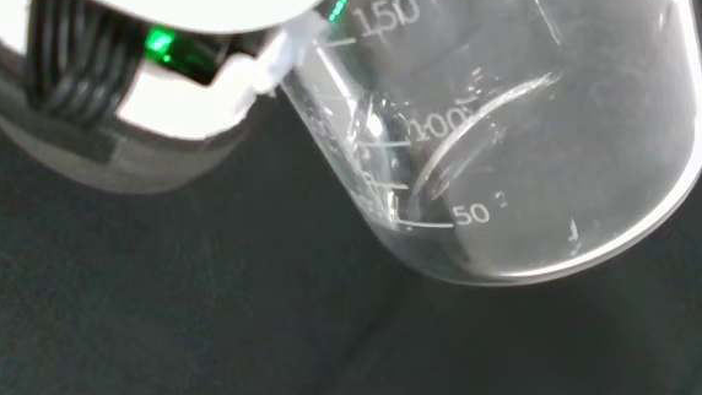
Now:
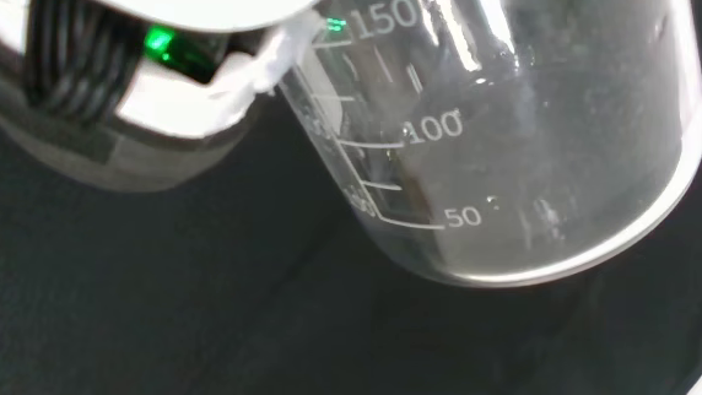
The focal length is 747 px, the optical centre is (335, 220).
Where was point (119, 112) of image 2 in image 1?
[120, 114]
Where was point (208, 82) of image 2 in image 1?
[209, 84]
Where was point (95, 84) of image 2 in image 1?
[95, 84]
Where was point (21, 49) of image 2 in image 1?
[22, 51]
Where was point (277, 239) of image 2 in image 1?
[338, 310]
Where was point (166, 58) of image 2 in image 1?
[167, 59]
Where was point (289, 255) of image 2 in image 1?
[351, 328]
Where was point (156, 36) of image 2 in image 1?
[157, 37]
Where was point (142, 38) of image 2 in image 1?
[143, 40]
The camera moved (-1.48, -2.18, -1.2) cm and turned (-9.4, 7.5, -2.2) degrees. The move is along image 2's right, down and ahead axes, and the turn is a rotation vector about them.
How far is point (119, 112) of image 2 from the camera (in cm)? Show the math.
Match in image 1: (120, 114)
Lens distortion: small
With the camera's turn undone = (120, 114) rotated by (9.4, -7.5, 2.2) degrees = (5, -35)
Parallax in y = -35 − 112 = -147 px
Pixels from centre = -35 − 220 = -255 px
Depth = (focal length × move down − pixels from centre × move ahead) / parallax = (747 × (-2.18) − (-255) × (-1.2)) / (-147) = (-1628.46 − 306) / (-147) = -1934.46 / (-147) = 13.2 cm
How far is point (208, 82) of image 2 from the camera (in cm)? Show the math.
Match in image 1: (209, 84)
Lens distortion: small
With the camera's turn undone = (209, 84) rotated by (9.4, -7.5, 2.2) degrees = (105, -62)
Parallax in y = -62 − 82 = -144 px
Pixels from centre = -62 − 220 = -282 px
Depth = (focal length × move down − pixels from centre × move ahead) / parallax = (747 × (-2.18) − (-282) × (-1.2)) / (-144) = (-1628.46 − 338.4) / (-144) = -1966.86 / (-144) = 13.7 cm
